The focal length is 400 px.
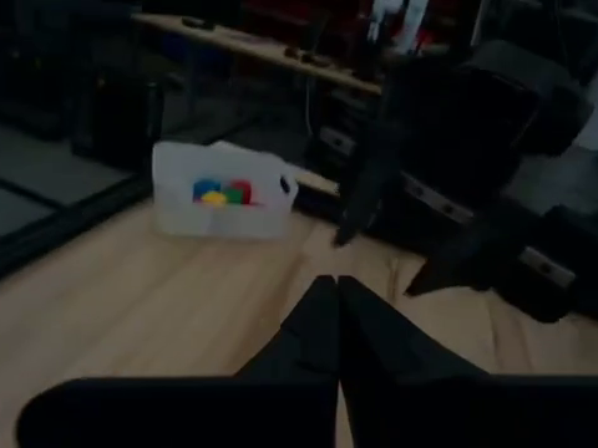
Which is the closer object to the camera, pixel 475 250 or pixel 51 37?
pixel 475 250

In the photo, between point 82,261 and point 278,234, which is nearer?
point 82,261

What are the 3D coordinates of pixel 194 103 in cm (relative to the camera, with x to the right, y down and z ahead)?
(-86.3, -99.6, 335.5)

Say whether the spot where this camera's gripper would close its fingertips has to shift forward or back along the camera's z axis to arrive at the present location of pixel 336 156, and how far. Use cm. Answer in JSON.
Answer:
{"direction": "forward", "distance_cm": 15.8}

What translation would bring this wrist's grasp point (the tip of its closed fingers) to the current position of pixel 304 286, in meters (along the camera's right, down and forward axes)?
(-0.004, 0.060, 0.405)

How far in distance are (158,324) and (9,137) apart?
2.650 meters

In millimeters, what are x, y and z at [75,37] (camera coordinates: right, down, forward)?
(-1664, -1385, 3000)

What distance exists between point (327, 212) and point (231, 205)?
19.8 centimetres

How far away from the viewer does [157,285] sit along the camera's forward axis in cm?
45.3

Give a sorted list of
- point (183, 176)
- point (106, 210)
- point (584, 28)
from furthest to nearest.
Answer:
point (183, 176)
point (106, 210)
point (584, 28)

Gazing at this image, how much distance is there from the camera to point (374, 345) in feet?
0.224

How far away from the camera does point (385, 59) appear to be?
7.844ft

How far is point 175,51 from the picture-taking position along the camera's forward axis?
11.482 feet

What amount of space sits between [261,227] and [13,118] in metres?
2.717

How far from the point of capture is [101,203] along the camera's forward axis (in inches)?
21.46

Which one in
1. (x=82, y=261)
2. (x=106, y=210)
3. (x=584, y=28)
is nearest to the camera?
(x=584, y=28)

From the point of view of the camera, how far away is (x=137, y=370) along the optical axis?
13.98 inches

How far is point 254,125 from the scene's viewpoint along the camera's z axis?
3.441 m

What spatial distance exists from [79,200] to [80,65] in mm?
854

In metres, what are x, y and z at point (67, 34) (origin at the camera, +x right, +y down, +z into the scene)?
(-1.710, -1.405, 2.982)

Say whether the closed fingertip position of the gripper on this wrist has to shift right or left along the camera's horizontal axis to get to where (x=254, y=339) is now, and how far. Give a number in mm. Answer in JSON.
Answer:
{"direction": "left", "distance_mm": 57}

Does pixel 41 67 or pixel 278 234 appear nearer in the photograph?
pixel 278 234

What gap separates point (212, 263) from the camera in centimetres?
51.1

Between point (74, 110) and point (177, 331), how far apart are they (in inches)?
98.67

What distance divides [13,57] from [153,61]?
51.41 inches

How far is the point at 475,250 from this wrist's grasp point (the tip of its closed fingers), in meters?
0.122

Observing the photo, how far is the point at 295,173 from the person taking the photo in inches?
32.31
